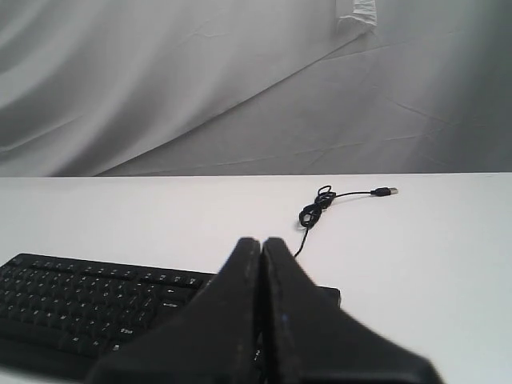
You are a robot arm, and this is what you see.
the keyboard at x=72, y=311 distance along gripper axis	24.1 centimetres.
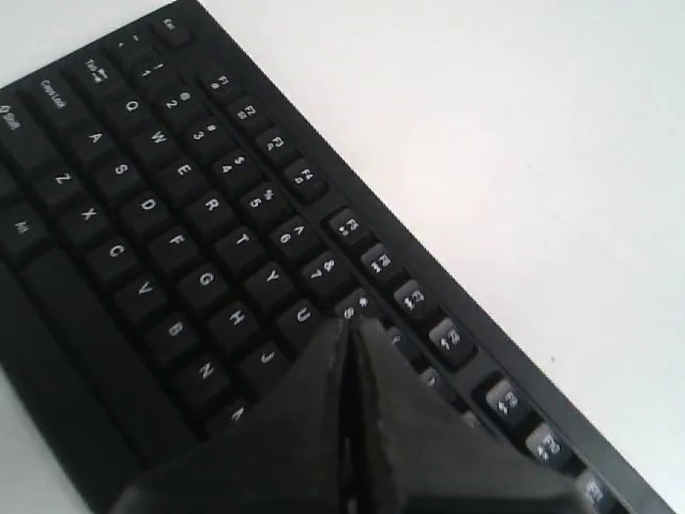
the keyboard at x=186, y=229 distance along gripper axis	8.9 centimetres.
